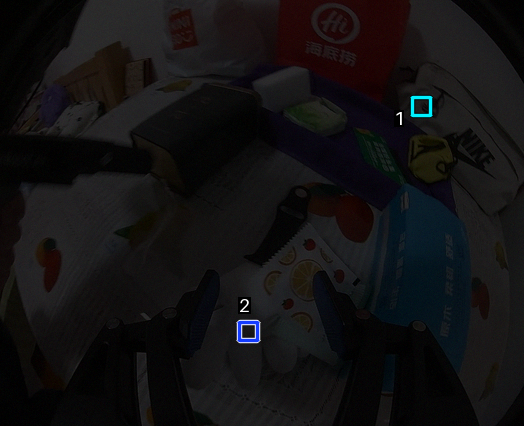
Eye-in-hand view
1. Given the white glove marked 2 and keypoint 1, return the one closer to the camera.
white glove marked 2
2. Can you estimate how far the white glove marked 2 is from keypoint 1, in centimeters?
41.4
